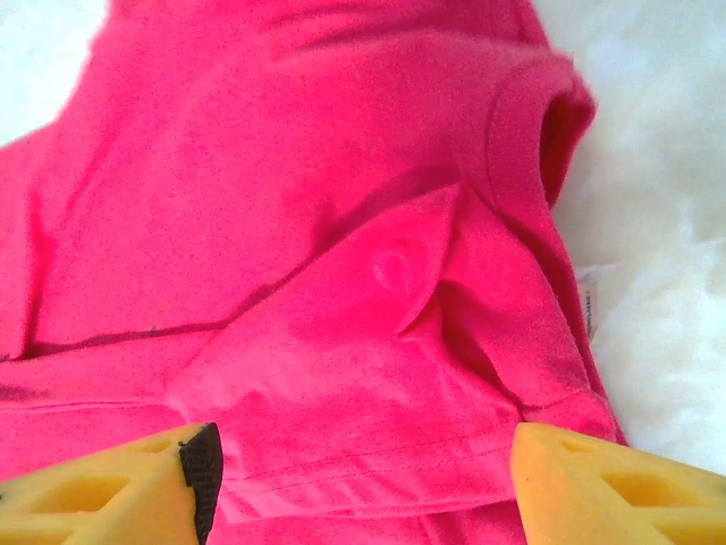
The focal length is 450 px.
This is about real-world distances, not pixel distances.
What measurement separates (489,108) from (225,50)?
14.0 centimetres

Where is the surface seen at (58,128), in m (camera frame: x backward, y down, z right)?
(-0.276, -0.093, -0.190)

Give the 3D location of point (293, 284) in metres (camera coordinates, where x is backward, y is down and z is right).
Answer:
(-0.189, 0.003, -0.030)

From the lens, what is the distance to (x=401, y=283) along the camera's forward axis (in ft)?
0.548

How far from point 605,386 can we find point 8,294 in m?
0.376

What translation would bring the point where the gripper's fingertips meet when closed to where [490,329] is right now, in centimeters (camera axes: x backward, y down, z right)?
(-5.9, -1.7, 4.3)

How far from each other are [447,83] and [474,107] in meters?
0.015

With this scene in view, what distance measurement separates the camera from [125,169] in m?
0.261

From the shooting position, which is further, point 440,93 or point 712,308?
point 440,93

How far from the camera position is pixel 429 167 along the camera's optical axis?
0.169 meters

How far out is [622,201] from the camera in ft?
0.485

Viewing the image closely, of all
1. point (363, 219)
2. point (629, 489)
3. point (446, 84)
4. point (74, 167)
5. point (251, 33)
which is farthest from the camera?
point (74, 167)

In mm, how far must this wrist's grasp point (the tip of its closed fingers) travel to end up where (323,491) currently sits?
99

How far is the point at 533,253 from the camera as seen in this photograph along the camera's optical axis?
0.148m

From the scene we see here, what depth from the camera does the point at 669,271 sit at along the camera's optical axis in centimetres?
14.2

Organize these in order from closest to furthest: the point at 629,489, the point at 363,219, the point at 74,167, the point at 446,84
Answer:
the point at 629,489 < the point at 446,84 < the point at 363,219 < the point at 74,167

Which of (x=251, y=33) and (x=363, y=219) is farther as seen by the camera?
(x=251, y=33)

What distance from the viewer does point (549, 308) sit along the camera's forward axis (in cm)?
14.3

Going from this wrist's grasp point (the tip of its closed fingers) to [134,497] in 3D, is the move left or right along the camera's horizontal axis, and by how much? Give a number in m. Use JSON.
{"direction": "left", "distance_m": 0.033}

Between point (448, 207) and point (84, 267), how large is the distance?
252 mm

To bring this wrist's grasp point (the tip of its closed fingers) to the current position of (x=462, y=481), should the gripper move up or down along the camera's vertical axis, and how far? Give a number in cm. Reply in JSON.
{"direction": "down", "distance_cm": 3.7}

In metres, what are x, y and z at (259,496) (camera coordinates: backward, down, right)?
(-0.187, 0.092, -0.044)

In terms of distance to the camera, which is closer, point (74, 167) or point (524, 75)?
point (524, 75)

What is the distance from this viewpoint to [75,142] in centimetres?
26.7

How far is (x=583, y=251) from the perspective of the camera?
0.153m

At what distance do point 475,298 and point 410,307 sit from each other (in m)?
0.024

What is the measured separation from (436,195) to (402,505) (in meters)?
0.116
